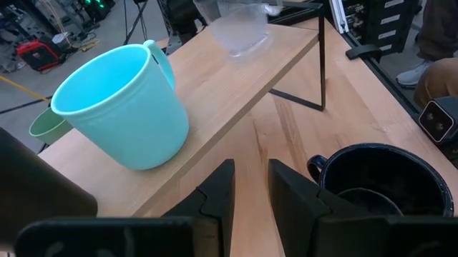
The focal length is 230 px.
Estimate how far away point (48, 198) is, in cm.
17.1
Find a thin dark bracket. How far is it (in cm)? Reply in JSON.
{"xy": [318, 10], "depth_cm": 27.1}
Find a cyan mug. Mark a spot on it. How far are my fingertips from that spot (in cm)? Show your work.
Where the fingertips would meet: pixel (252, 171), depth ≈ 11.0 cm
Cyan mug: pixel (115, 99), depth ≈ 15.6 cm
Ahead = object depth - fingertip depth = 15.6 - 11.0 = 4.6 cm
Right of the fingertips ≈ -8.8 cm
Down from the fingertips ≈ -4.0 cm
Distance = sqrt(ahead^2 + right^2 + down^2) = sqrt(4.6^2 + (-8.8)^2 + (-4.0)^2) = 10.7 cm
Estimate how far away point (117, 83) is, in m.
0.220
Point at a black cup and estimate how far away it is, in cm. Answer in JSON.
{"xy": [376, 167], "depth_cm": 25.5}
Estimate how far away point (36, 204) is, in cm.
16.4
